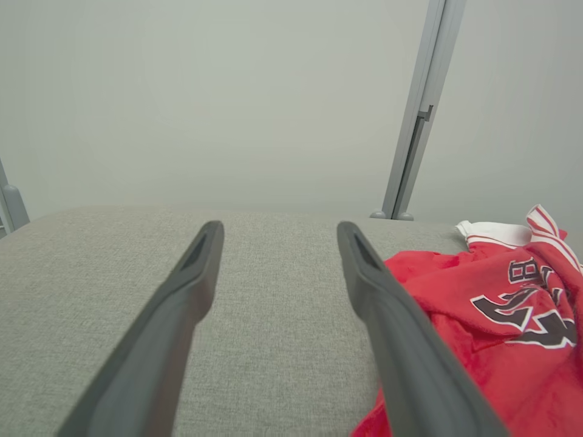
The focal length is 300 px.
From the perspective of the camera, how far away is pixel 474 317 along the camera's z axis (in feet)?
0.731

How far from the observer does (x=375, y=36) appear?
565 millimetres

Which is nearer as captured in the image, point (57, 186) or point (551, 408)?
point (551, 408)

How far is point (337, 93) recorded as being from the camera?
61.6 centimetres

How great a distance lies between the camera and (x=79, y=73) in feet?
1.998

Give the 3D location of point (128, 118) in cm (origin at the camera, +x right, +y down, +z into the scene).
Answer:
(-36.7, -22.7, 65.4)

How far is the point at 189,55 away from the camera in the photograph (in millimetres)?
591

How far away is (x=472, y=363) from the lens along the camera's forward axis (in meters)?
0.205

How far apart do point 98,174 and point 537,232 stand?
34.19 inches

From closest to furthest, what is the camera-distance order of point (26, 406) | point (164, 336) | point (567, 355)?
1. point (164, 336)
2. point (26, 406)
3. point (567, 355)

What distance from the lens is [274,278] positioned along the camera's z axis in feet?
0.973

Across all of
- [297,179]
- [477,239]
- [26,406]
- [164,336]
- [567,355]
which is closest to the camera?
[164,336]

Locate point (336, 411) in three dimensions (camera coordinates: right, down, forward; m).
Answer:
(0.029, 0.124, 0.191)

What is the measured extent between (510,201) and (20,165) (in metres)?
1.222

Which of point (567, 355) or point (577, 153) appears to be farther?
point (577, 153)

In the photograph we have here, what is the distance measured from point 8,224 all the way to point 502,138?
128.9 cm

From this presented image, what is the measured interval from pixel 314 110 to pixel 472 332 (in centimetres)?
53.0

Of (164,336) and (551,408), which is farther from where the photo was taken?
(551,408)

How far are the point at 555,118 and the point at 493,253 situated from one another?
521mm

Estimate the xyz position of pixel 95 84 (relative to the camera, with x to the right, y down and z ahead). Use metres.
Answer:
(-0.425, -0.291, 0.619)

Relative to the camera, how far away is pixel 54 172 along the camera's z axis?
723 mm

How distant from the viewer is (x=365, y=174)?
2.298 feet

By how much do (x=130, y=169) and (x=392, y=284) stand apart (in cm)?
77.2
